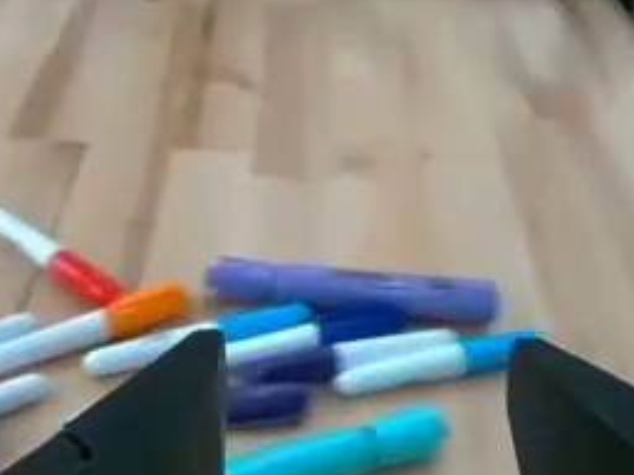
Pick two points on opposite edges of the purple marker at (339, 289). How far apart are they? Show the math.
True size ≈ 12.1 cm
Edges: (206, 278), (500, 304)
Apparent size = √((500 - 206)² + (304 - 278)²) = 295 px
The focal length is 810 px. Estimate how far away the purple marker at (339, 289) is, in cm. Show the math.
Depth = focal length × true size / apparent size = 810 × 12.1 / 295 = 33.2 cm
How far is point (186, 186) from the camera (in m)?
0.396
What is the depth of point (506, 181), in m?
0.424
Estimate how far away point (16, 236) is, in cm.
34.5
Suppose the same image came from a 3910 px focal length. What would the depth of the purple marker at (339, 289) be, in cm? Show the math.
Depth = focal length × true size / apparent size = 3910 × 12.1 / 295 = 160.4 cm
